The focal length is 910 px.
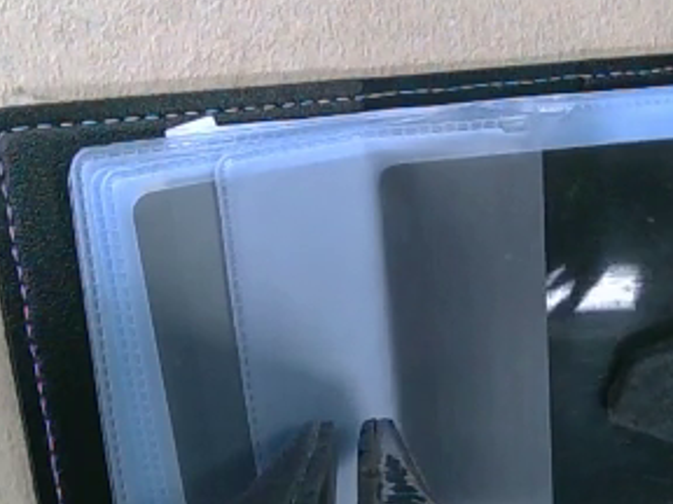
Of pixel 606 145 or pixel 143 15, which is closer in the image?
pixel 143 15

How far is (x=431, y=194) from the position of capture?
0.487 ft

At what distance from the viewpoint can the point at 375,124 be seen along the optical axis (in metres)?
0.146

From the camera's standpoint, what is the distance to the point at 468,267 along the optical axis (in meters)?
0.152

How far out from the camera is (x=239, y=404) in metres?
0.144

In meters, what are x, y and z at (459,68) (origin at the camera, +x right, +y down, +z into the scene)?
(0.021, -0.032, 0.157)

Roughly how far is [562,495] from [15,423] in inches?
3.83

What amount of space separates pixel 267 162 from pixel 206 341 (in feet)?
0.095

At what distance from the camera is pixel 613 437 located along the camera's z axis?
0.551ft

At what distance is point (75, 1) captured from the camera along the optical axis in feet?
0.442

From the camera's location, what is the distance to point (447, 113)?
5.93 inches

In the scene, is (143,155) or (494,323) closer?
(143,155)

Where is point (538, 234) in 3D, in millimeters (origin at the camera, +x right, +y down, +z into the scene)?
(35, -3, 156)

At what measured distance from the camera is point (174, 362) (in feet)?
0.461

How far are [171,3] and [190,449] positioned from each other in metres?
0.068

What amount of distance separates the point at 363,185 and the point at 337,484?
0.050m

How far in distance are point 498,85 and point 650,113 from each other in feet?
0.097

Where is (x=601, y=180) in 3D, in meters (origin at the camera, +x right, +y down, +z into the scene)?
(0.047, -0.013, 0.159)

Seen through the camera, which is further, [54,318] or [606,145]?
[606,145]

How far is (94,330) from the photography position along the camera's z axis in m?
0.137

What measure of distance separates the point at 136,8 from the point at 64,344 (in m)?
0.051
